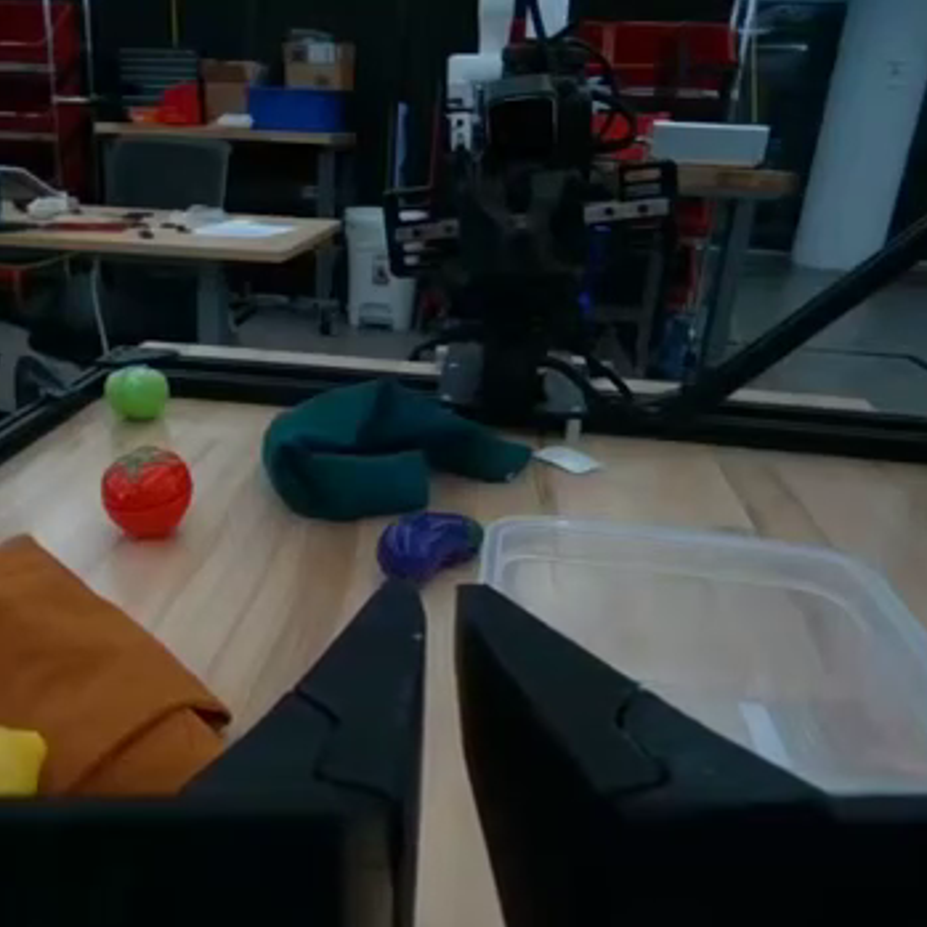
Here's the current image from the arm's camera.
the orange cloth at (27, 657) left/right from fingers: left by 0.146 m
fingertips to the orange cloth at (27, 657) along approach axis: 0.206 m
